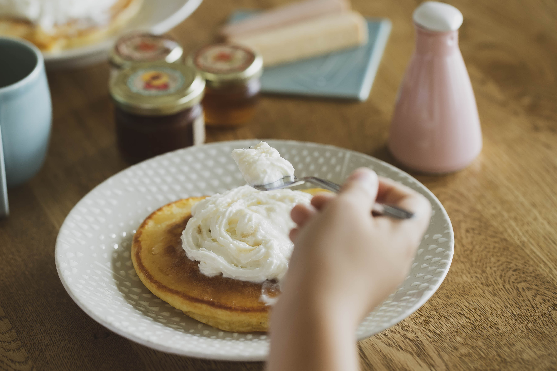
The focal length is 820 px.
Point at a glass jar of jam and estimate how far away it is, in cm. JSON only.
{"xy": [157, 108], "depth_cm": 56.9}
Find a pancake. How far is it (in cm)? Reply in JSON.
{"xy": [188, 278], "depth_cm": 47.1}
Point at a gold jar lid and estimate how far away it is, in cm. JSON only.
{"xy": [157, 88], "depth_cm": 58.2}
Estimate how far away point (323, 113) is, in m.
0.658
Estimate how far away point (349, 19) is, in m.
0.726
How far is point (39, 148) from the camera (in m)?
0.568
